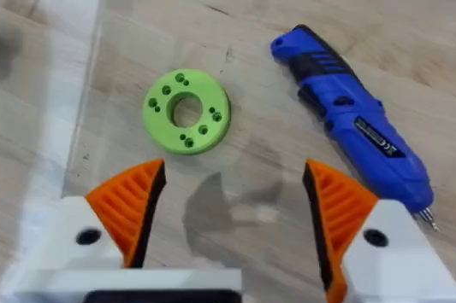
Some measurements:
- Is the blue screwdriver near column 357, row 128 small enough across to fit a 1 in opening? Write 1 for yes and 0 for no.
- 0
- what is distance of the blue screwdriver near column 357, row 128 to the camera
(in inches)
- Approximately 10.8 in.
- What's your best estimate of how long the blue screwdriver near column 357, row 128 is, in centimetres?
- Looks like 22.7 cm.
